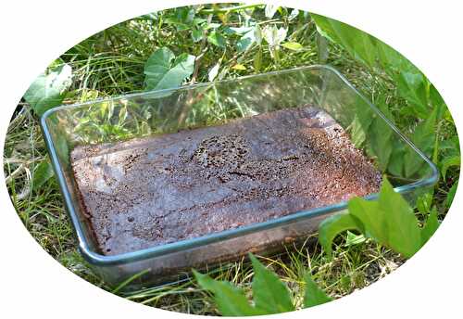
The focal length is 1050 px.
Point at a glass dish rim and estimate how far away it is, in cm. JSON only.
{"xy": [223, 234], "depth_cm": 85.5}
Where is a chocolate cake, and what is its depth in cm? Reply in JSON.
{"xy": [218, 178], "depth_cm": 100.7}
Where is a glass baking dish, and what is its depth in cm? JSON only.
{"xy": [213, 113], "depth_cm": 107.2}
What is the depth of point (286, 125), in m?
1.072
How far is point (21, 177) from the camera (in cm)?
100.5
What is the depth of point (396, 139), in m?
0.982
